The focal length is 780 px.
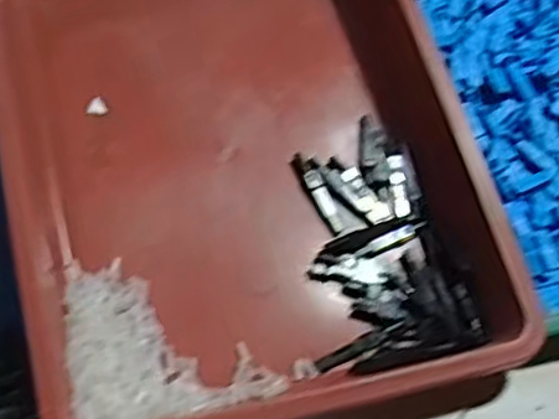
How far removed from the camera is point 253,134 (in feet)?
1.657

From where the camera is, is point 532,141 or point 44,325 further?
point 532,141

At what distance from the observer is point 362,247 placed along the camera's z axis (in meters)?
0.480

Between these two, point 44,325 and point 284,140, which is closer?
point 44,325

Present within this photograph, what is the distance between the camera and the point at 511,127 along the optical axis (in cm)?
51.4

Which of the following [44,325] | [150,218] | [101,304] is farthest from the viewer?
[150,218]

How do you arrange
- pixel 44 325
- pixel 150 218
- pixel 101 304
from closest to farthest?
pixel 44 325 → pixel 101 304 → pixel 150 218

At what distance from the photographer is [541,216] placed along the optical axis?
493 millimetres

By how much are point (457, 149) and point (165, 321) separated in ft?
0.653

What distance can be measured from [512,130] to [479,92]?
3.4 cm

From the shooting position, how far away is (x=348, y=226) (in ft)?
1.586

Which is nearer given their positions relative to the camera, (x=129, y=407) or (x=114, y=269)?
(x=129, y=407)

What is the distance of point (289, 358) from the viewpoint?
1.460ft

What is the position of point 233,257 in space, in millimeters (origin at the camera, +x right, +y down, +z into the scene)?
(-28, 29, 472)

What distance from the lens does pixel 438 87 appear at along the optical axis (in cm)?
48.3

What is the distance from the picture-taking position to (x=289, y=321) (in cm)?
45.6

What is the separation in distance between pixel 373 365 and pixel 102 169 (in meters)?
0.203

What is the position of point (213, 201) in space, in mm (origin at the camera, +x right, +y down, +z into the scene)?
(-41, -5, 486)

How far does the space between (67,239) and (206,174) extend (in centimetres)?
9.7

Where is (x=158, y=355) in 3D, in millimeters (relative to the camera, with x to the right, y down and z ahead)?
(-68, 81, 431)

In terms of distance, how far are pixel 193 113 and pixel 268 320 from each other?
0.479 ft

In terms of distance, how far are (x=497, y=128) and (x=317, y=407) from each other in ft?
0.738

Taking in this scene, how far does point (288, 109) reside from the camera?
1.692 ft
